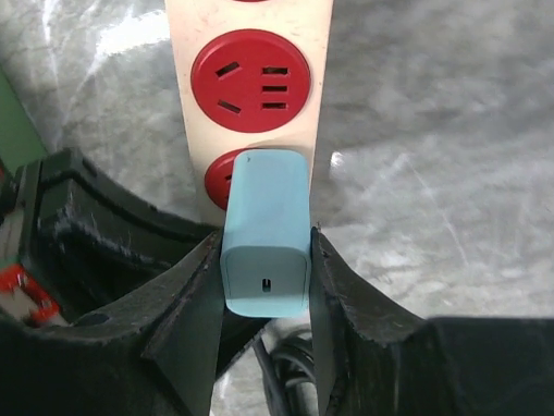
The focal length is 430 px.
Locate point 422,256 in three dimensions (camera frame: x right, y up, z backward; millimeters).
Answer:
(76, -25, -222)

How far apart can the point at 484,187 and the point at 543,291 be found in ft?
0.214

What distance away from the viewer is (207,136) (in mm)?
154

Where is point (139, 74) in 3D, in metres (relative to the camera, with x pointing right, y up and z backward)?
(-0.070, 0.068, -0.216)

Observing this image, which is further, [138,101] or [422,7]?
[138,101]

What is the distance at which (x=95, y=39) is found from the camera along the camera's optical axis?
0.214 m

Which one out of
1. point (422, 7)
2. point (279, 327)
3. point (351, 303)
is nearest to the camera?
point (351, 303)

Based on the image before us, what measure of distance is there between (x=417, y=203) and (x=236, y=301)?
11.3cm

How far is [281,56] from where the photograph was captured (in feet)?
0.434

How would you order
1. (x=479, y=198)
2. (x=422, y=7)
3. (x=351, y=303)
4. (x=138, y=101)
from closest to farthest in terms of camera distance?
(x=351, y=303) → (x=422, y=7) → (x=479, y=198) → (x=138, y=101)

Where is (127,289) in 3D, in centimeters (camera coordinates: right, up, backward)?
(-4.9, -2.6, -14.2)

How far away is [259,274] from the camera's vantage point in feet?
0.430

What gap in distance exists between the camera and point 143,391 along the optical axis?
69mm

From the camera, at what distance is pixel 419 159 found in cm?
19.9

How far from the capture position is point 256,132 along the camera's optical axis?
150 mm

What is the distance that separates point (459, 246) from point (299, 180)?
11.3cm

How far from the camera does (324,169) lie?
0.702 feet

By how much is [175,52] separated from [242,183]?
47 millimetres

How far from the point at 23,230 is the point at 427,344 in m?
0.116

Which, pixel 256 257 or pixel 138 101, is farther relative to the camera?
pixel 138 101

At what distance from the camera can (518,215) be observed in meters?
0.199

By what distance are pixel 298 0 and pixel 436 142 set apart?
0.101m

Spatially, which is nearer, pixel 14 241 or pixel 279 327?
pixel 14 241
